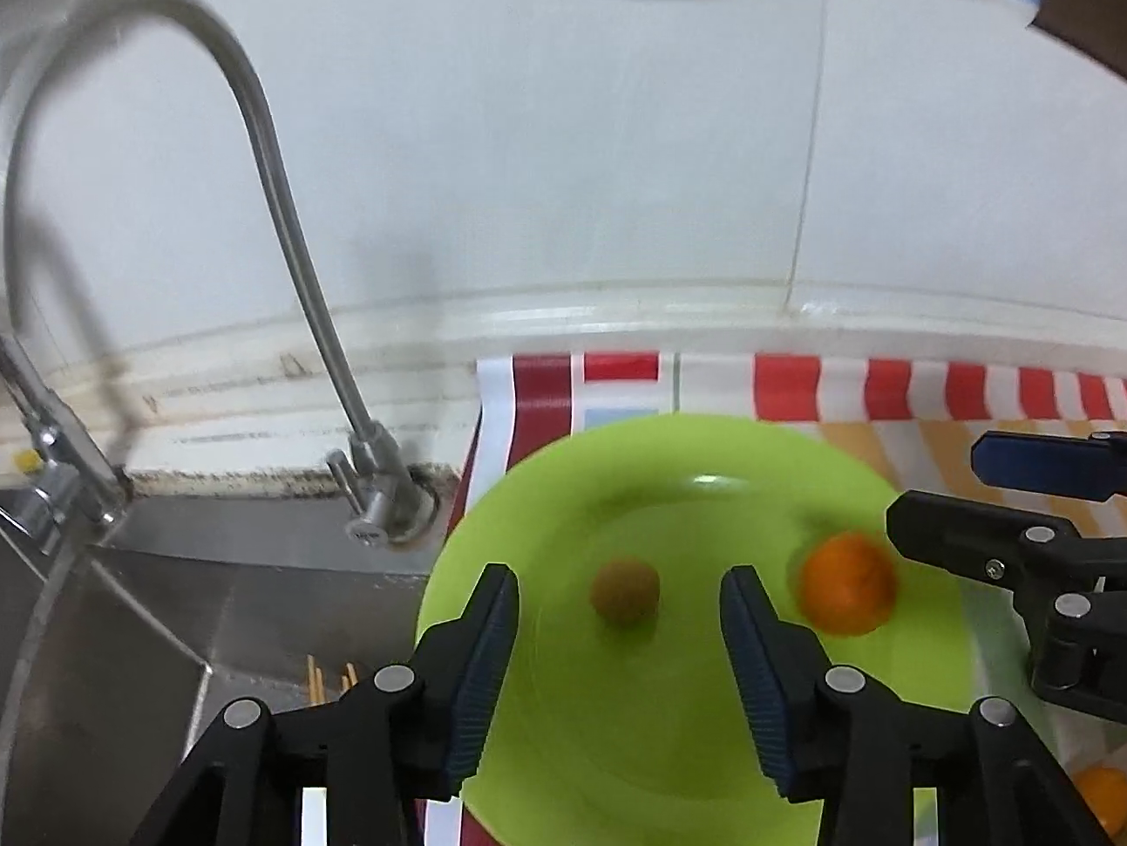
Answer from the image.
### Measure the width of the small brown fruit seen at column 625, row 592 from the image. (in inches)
1.1 inches

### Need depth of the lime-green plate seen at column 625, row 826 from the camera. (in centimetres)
14.1 centimetres

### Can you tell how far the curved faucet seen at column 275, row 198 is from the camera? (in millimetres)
141 millimetres

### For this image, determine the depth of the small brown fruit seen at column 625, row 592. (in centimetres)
19.9 centimetres

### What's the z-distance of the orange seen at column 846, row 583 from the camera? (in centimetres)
18.0 centimetres

